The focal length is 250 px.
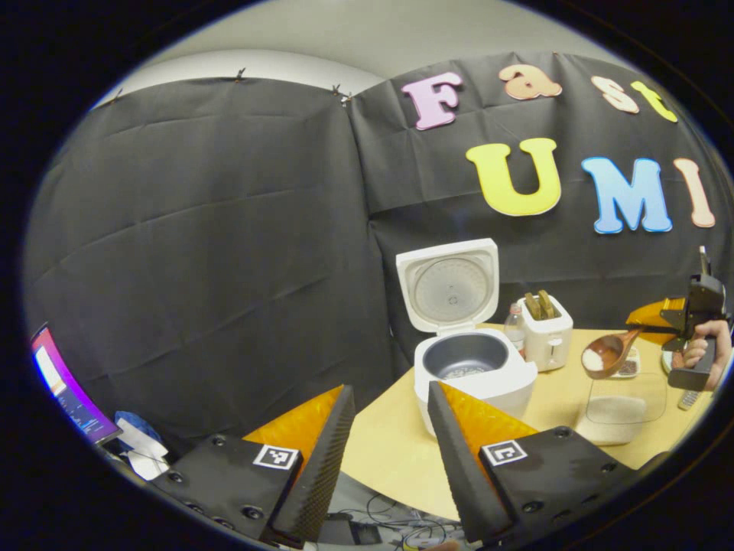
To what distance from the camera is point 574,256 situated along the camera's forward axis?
2.282 feet

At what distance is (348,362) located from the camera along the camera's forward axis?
106.3 cm

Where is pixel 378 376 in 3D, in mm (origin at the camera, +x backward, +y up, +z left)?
(-1183, -598, -50)

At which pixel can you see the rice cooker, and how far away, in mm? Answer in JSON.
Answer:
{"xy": [474, 366], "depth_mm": 621}

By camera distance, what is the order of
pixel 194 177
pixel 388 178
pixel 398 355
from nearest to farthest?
pixel 194 177, pixel 388 178, pixel 398 355

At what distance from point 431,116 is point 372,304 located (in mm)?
1087

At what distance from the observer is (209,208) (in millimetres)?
687

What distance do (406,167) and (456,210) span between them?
0.35 meters

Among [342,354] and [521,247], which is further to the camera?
[342,354]

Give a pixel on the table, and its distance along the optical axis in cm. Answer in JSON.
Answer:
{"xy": [386, 451], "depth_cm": 44.4}

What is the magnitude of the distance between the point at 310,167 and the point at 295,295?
65.0 cm

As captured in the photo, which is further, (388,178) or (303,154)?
(388,178)

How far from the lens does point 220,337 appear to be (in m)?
0.69

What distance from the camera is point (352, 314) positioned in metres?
1.11

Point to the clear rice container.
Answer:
[615, 409]

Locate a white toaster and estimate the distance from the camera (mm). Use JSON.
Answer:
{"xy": [546, 333], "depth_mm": 520}

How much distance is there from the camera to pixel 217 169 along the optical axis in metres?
0.70

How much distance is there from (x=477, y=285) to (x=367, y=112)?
1.22m

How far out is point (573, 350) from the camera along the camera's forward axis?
1.873ft

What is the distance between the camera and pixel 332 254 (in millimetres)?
1061

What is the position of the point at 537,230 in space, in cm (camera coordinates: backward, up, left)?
(-77.6, 20.6, -66.1)
